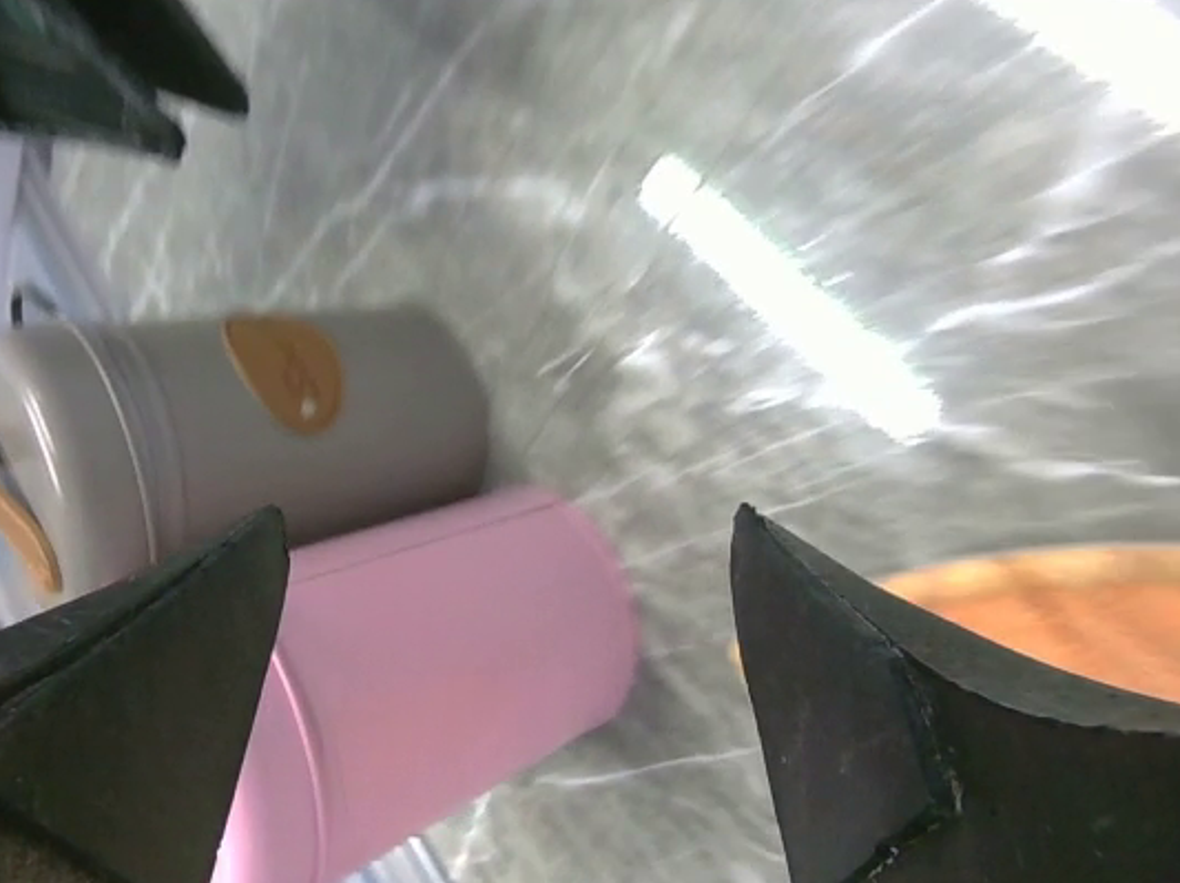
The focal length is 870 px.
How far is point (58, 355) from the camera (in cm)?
27.2
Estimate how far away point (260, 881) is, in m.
0.224
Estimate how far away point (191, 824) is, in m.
0.110
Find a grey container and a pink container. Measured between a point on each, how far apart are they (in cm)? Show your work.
Grey container: pixel (142, 437), depth ~ 27.2 cm
Pink container: pixel (457, 638), depth ~ 27.7 cm
Difference in the image plane ~ 11.7 cm
Depth difference = 27.7 - 27.2 = 0.5 cm
Straight-line distance = sqrt(difference in the image plane**2 + depth difference**2) = sqrt(11.7**2 + 0.5**2) = 11.7 cm
